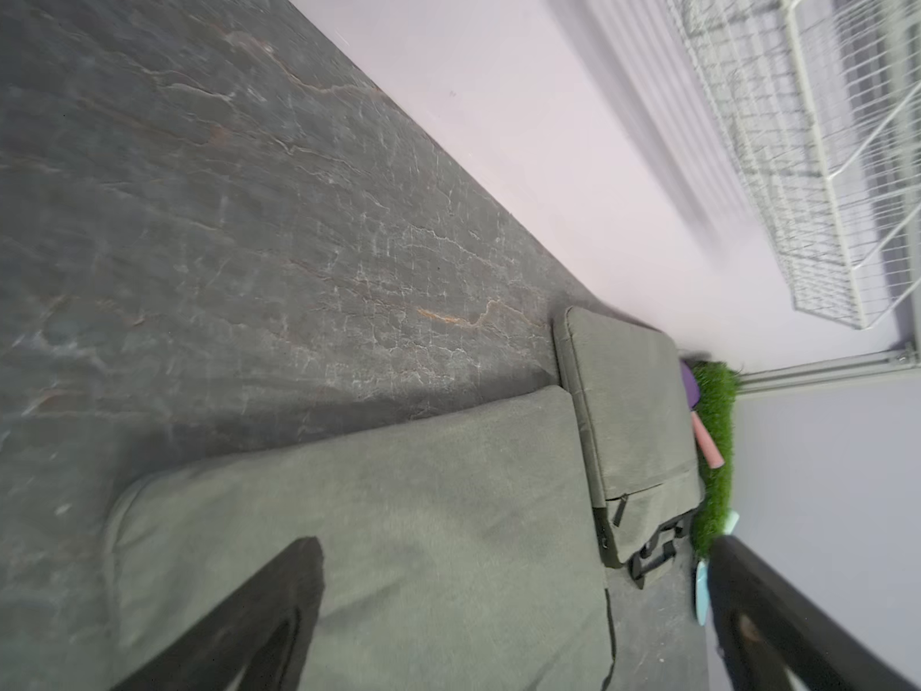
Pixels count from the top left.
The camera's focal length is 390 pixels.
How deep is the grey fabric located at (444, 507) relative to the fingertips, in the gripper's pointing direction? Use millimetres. Around 147mm to go.
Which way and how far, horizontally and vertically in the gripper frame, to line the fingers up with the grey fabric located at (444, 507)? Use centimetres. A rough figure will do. Go 5cm left and 15cm down.
